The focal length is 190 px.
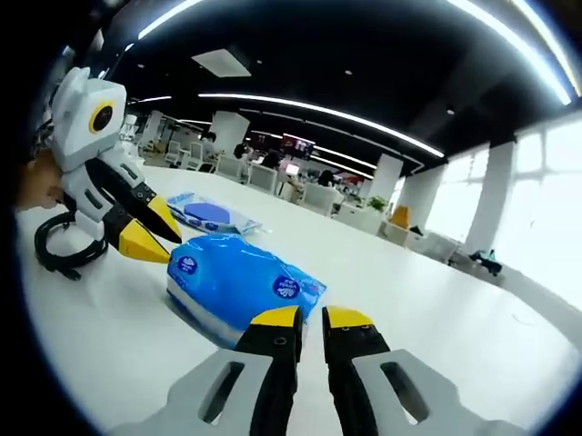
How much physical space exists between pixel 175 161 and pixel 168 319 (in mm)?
4919

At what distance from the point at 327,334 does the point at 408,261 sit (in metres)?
0.702

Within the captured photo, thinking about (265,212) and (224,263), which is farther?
(265,212)

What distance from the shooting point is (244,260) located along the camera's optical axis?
0.489 ft

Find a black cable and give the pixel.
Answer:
(59, 254)

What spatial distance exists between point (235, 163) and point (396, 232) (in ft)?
10.164

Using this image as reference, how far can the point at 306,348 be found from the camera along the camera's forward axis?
15.1cm

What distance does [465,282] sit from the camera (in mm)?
621

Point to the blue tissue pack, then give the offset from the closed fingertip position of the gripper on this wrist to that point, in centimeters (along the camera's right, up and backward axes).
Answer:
[241, 280], offset (-6.3, 0.8, -1.0)

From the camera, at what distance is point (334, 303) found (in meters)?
0.245

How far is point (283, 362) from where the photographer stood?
0.057 metres

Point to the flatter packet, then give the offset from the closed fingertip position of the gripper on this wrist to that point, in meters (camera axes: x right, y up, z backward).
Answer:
(211,214), offset (-0.210, 0.065, -0.232)

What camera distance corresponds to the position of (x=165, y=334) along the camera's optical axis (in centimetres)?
10.0

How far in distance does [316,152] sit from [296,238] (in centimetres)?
483.6

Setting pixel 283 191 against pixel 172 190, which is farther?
pixel 283 191

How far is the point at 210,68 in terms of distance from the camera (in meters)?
2.740

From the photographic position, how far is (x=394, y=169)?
190.60 inches

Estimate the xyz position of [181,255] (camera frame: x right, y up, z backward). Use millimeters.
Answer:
(-110, -31, -138)

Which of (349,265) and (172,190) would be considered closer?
(349,265)

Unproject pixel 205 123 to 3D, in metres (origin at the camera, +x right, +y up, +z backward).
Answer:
(-2.834, 2.646, -4.294)
